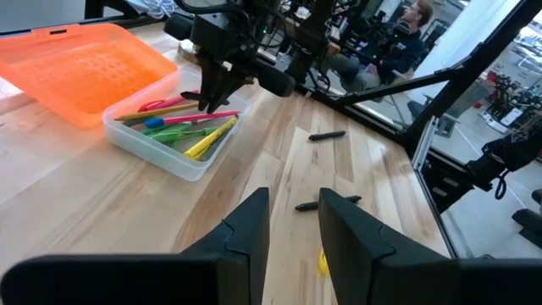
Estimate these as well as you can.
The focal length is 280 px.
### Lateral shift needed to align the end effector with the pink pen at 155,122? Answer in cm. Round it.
Around 16 centimetres left.

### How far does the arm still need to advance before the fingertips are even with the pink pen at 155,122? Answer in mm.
Looks like 244 millimetres.

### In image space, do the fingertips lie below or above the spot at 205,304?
In the image, the fingertips are above the spot at 205,304.

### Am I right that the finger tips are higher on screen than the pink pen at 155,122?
No.

